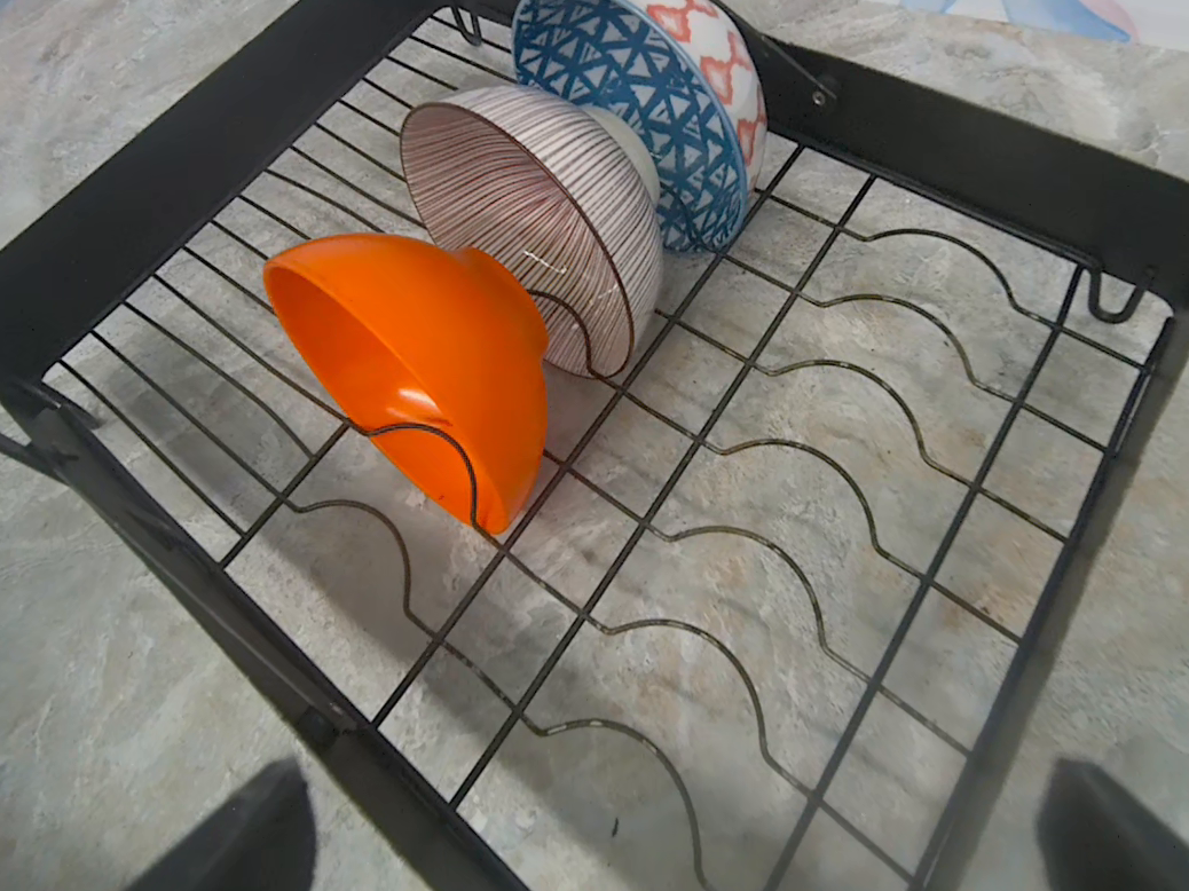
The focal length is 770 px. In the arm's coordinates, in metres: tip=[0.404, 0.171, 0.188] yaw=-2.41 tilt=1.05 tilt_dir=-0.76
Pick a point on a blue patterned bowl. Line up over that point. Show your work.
Blue patterned bowl: at (619, 37)
Where the gripper would land: (747, 862)
Error right in the picture ≈ -0.026 m
Error up in the picture ≈ 0.230 m
Picture right, in the arm's axes = (cos(yaw), sin(yaw)) = (cos(-2.41), sin(-2.41)) = (-0.744, -0.668)
Picture up, in the arm's axes = (-sin(yaw), cos(yaw)) = (0.668, -0.744)
Move = error right * picture right + error up * picture up = -0.026 * (-0.744, -0.668) + 0.230 * (0.668, -0.744) = (0.173, -0.154) m
New position = tip + move = (0.404, 0.171) + (0.173, -0.154) = (0.577, 0.017) m
Length of the move = sqrt(0.173^2 + (-0.154)^2) = 0.232 m
Lined up before moving (within 0.02 m)? 0.232 >= 0.02, so no
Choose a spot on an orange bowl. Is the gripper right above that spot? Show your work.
Orange bowl: at (412, 323)
Where the gripper would land: (747, 862)
Error right in the picture ≈ -0.082 m
Error up in the picture ≈ 0.120 m
Picture right, in the arm's axes = (cos(yaw), sin(yaw)) = (cos(-2.41), sin(-2.41)) = (-0.744, -0.668)
Picture up, in the arm's axes = (-sin(yaw), cos(yaw)) = (0.668, -0.744)
Move = error right * picture right + error up * picture up = -0.082 * (-0.744, -0.668) + 0.120 * (0.668, -0.744) = (0.141, -0.035) m
New position = tip + move = (0.404, 0.171) + (0.141, -0.035) = (0.545, 0.136) m
Length of the move = sqrt(0.141^2 + (-0.035)^2) = 0.145 m
Lined up (within 0.02 m)? 0.145 >= 0.02, so no
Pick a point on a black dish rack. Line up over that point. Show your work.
Black dish rack: at (962, 281)
Where the gripper would land: (747, 862)
Error right in the picture ≈ 0.100 m
Error up in the picture ≈ 0.190 m
Picture right, in the arm's axes = (cos(yaw), sin(yaw)) = (cos(-2.41), sin(-2.41)) = (-0.744, -0.668)
Picture up, in the arm's axes = (-sin(yaw), cos(yaw)) = (0.668, -0.744)
Move = error right * picture right + error up * picture up = 0.100 * (-0.744, -0.668) + 0.190 * (0.668, -0.744) = (0.053, -0.208) m
New position = tip + move = (0.404, 0.171) + (0.053, -0.208) = (0.457, -0.037) m
Length of the move = sqrt(0.053^2 + (-0.208)^2) = 0.215 m
Lined up before moving (within 0.02 m)? 0.215 >= 0.02, so no
